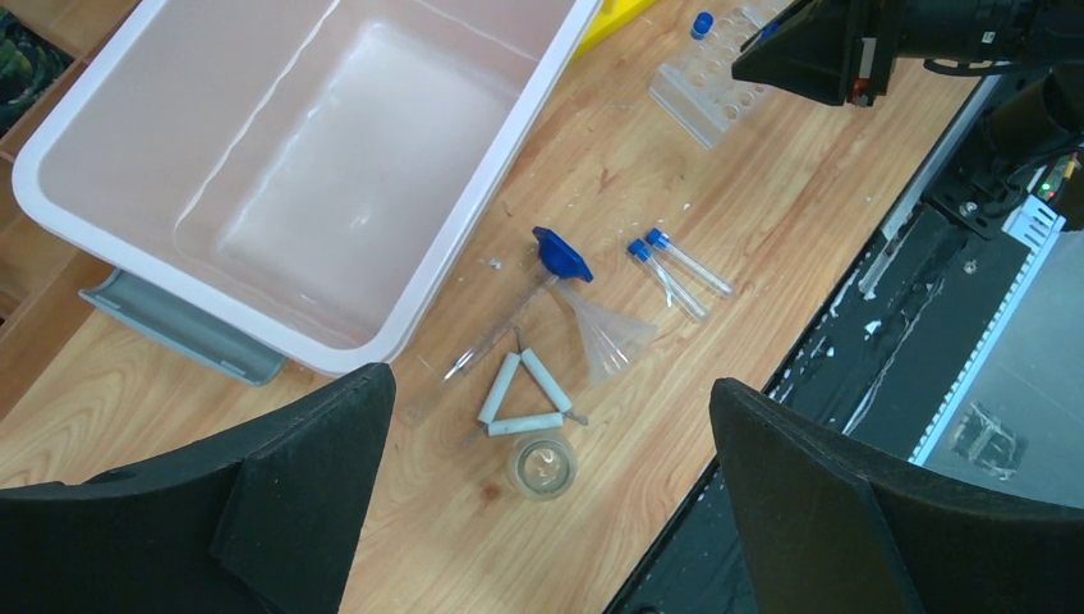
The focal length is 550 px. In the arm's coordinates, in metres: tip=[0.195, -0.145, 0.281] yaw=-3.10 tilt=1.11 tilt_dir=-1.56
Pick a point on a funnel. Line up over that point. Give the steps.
Funnel: pixel (619, 335)
Going straight down, the gripper lands at: (527, 420)
Error right in the image: about 0.069 m
Error up in the image: about 0.067 m
Image right, in the arm's axes = (cos(yaw), sin(yaw)) = (cos(-3.10), sin(-3.10)) = (-0.999, -0.042)
Image up, in the arm's axes = (-sin(yaw), cos(yaw)) = (0.042, -0.999)
Move = error right * image right + error up * image up = 0.069 * (-0.999, -0.042) + 0.067 * (0.042, -0.999) = (-0.066, -0.070) m
Goal = tip + move = (0.195, -0.145) + (-0.066, -0.070) = (0.129, -0.215) m
Length of the move = sqrt((-0.066)^2 + (-0.070)^2) = 0.096 m
Lined up before the move (within 0.02 m)? 0.096 >= 0.02, so no
